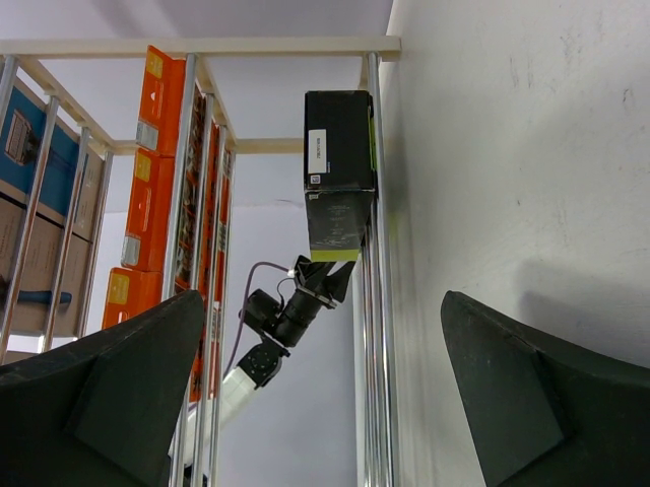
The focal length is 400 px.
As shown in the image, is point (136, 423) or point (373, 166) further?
point (373, 166)

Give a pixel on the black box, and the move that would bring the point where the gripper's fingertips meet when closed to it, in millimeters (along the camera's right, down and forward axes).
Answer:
(339,167), offset (16, -77, 167)

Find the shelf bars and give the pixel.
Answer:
[371,304]

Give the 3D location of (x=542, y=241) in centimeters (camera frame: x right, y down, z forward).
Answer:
(6.8, 0.0, 12.3)

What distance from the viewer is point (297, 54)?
0.36m

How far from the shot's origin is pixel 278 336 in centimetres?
73.0

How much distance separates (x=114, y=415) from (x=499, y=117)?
6.13 inches

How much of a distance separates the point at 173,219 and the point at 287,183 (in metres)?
0.56

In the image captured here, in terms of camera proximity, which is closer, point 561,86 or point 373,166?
point 561,86

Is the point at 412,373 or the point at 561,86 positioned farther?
the point at 412,373

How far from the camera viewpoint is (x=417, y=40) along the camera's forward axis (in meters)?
0.28

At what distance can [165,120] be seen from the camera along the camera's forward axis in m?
0.34

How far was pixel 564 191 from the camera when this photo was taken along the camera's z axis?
0.364 feet

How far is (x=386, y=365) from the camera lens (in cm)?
27.7

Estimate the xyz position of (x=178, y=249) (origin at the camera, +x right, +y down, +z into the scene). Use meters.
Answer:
(-0.117, 0.006, 0.324)

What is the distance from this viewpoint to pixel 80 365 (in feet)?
0.25

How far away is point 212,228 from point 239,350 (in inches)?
23.79

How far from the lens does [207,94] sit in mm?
412
